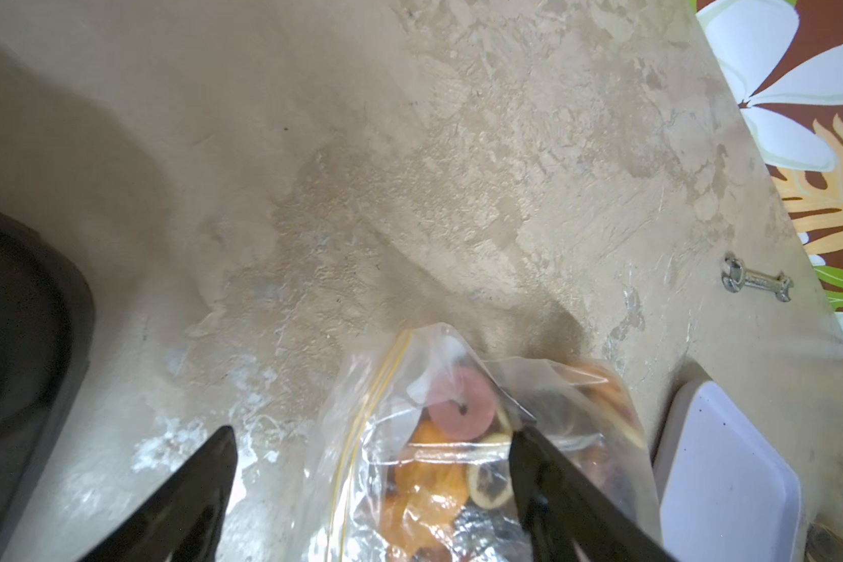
I need to line up with the ziploc bag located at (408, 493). How far sideways (cm)?
right 1.3 centimetres
What forward distance along the gripper's pointing direction separates the fingertips from the ziploc bag (cm)?
about 2.1 centimetres
Say whether I should move up or down, in my camera's view, to point at the ziploc bag.
down
